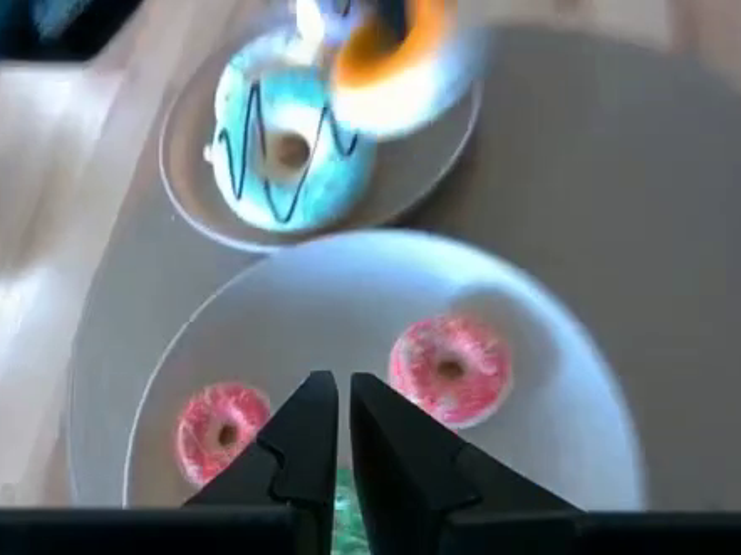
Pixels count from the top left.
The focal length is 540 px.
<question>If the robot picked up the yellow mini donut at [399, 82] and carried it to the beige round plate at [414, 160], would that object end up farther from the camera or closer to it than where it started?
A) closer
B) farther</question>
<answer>B</answer>
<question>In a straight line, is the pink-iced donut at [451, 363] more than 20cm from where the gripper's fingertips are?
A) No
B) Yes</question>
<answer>A</answer>
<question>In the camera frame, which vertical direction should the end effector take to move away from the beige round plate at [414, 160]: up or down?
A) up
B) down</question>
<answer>B</answer>
